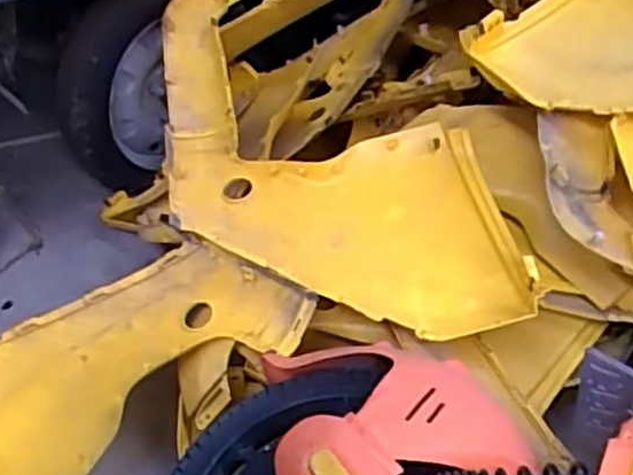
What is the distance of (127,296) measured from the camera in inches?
42.99

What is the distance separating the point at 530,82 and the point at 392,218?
27.5 centimetres

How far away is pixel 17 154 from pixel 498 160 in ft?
3.59

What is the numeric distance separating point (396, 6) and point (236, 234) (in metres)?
0.79

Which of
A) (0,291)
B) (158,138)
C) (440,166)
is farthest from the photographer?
(158,138)

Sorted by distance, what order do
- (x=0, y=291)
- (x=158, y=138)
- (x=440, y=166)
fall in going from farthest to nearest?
(x=158, y=138) → (x=0, y=291) → (x=440, y=166)

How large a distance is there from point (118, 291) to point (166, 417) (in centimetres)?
19.9

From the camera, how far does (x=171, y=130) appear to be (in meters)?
1.19

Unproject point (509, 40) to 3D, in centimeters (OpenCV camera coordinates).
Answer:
(28.5, -28.8, 110.7)

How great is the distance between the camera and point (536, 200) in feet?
3.54

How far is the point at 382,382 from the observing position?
805 mm

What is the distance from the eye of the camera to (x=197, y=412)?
1.01m

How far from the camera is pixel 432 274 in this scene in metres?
1.01

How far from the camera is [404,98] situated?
1.35m

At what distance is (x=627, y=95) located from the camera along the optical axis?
1.07 meters

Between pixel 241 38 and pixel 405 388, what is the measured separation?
81.1cm

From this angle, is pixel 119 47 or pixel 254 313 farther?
pixel 119 47

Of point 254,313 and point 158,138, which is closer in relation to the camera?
point 254,313

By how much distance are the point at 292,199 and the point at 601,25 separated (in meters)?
0.52

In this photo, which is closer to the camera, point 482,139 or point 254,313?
point 254,313

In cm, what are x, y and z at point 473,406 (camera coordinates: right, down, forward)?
(17.1, 18.5, 79.9)

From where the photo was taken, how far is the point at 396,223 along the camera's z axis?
1065 millimetres

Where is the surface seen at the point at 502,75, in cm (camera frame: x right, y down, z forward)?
(26.2, -22.6, 105.3)
